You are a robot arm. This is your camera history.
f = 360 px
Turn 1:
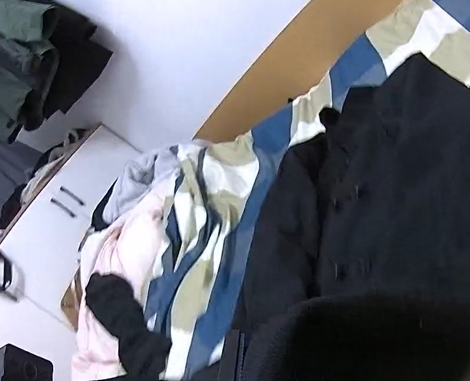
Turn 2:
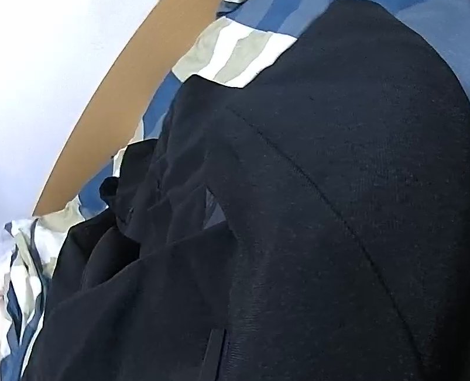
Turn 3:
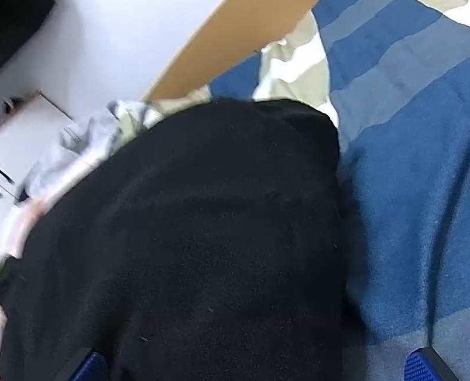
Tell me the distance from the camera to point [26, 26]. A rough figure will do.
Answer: 1011 mm
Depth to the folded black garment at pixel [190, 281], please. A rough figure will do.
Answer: 126 mm
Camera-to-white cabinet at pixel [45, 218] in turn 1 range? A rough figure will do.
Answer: 1438 mm
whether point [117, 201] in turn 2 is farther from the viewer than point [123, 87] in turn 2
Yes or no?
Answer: no
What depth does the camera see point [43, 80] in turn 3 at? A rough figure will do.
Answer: 1319 mm
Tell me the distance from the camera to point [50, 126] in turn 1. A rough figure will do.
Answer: 1822 mm
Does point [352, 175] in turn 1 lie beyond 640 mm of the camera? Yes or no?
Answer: no
